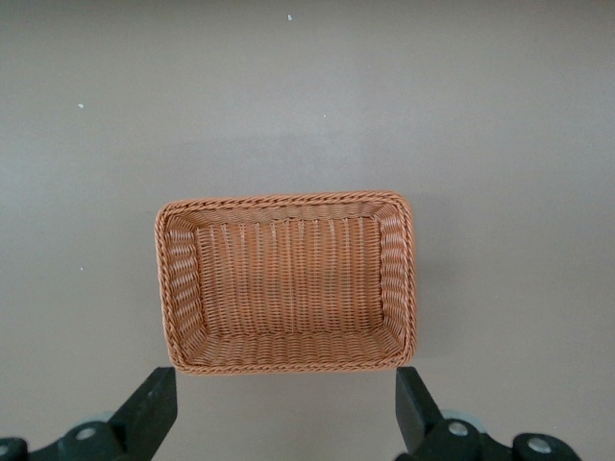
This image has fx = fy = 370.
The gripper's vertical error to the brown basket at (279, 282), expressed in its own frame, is 44 millimeters down.
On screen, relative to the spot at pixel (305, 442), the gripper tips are higher.
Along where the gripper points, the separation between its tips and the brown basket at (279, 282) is 390 millimeters.
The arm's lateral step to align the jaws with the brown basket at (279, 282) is 37 millimeters left.
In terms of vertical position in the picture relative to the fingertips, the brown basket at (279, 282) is further up.
